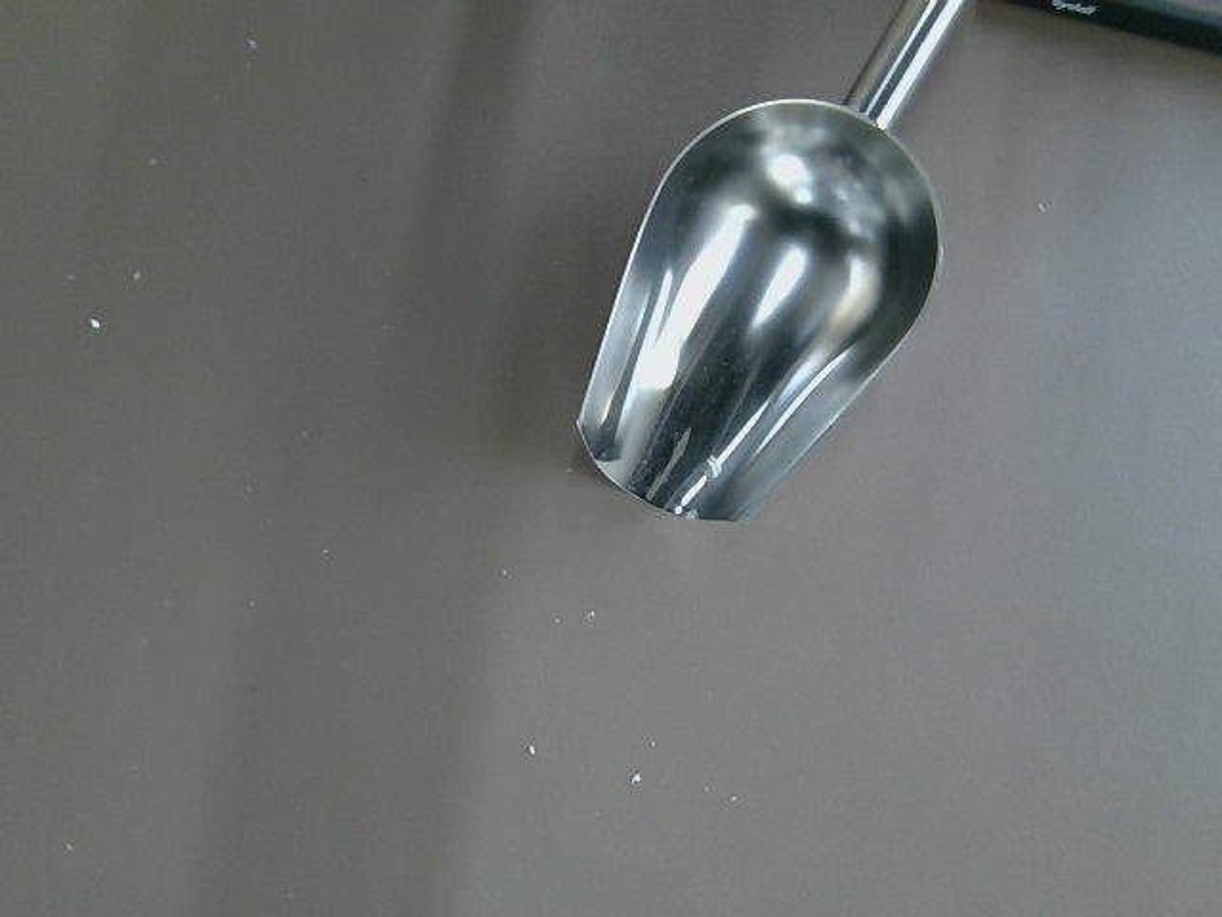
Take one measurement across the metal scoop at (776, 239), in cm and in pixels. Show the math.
True span: about 9.7 cm
Edge pixels: (656, 191), (925, 299)
Span in the image = sqrt((925 - 656)^2 + (299 - 191)^2) = 290 px
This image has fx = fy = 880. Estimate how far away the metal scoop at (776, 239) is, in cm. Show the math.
Depth = focal length * true span / span in the image = 880 * 9.7 / 290 = 29.4 cm
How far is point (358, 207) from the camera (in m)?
0.324
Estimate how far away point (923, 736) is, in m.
0.328
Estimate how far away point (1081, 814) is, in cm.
32.8
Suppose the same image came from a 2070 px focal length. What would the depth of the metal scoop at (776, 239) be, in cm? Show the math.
Depth = focal length * true span / span in the image = 2070 * 9.7 / 290 = 69.2 cm
